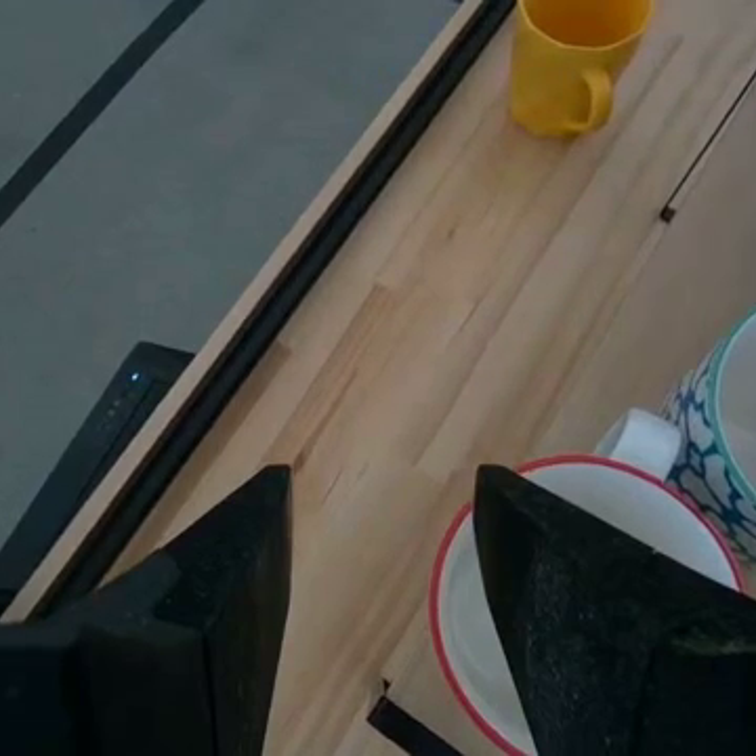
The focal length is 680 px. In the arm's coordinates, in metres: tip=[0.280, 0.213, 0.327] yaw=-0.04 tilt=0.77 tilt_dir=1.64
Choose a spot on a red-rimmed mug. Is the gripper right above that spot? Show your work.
Red-rimmed mug: pixel (465, 610)
Spot straight below the gripper: (408, 638)
Error right in the image ~ 0.016 m
Error up in the image ~ -0.008 m, after correcting for the viewing angle (in raw pixels, the point is above the landing spot)
Image right, in the arm's axes = (cos(yaw), sin(yaw)) = (cos(-0.04), sin(-0.04)) = (0.999, -0.040)
Image up, in the arm's axes = (-sin(yaw), cos(yaw)) = (0.040, 0.999)
Move = error right * image right + error up * image up = 0.016 * (0.999, -0.040) + (-0.008) * (0.040, 0.999) = (0.016, -0.009) m
Target = tip + move = (0.280, 0.213) + (0.016, -0.009) = (0.296, 0.204) m
Length of the move = sqrt(0.016**2 + (-0.009)**2) = 0.018 m
Lined up (within 0.02 m)? 0.018 < 0.02, so yes
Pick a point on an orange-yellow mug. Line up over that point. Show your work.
Orange-yellow mug: pixel (576, 51)
Spot straight below the gripper: (408, 638)
Error right in the image ~ 0.122 m
Error up in the image ~ 0.339 m
Image right, in the arm's axes = (cos(yaw), sin(yaw)) = (cos(-0.04), sin(-0.04)) = (0.999, -0.040)
Image up, in the arm's axes = (-sin(yaw), cos(yaw)) = (0.040, 0.999)
Move = error right * image right + error up * image up = 0.122 * (0.999, -0.040) + 0.339 * (0.040, 0.999) = (0.135, 0.334) m
Target = tip + move = (0.280, 0.213) + (0.135, 0.334) = (0.415, 0.547) m
Length of the move = sqrt(0.135**2 + 0.334**2) = 0.360 m
Lined up before moving (within 0.02 m)? 0.360 >= 0.02, so no
